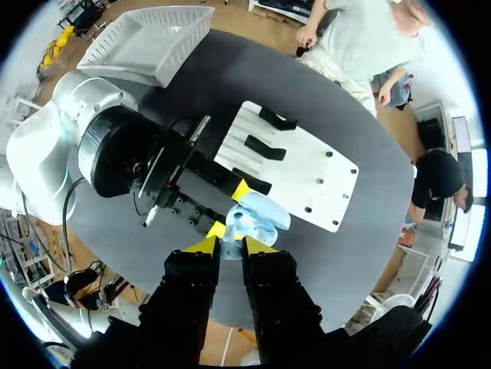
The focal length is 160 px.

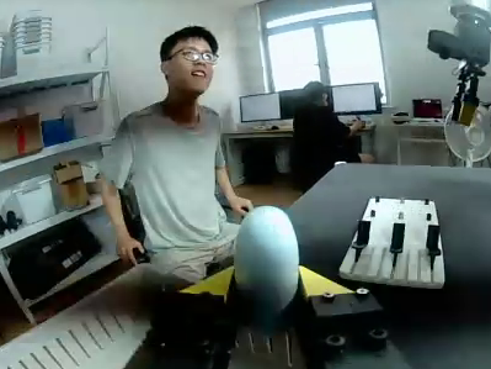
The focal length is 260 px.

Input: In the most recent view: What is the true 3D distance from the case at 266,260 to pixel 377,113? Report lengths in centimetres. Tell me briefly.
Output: Looks like 268.8 centimeters.
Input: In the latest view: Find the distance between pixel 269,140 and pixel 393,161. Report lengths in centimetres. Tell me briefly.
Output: Close to 158.4 centimeters.
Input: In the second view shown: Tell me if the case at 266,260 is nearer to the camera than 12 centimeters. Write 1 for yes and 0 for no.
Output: 1
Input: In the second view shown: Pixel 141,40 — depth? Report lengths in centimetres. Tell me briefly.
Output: Its depth is about 213.2 centimeters.
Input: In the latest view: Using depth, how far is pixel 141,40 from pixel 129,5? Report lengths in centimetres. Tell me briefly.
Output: Looks like 41.0 centimeters.
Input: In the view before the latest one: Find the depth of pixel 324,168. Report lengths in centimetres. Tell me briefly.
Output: About 29.4 centimeters from the camera.
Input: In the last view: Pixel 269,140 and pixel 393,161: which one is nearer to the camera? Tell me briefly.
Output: Looks like pixel 393,161.
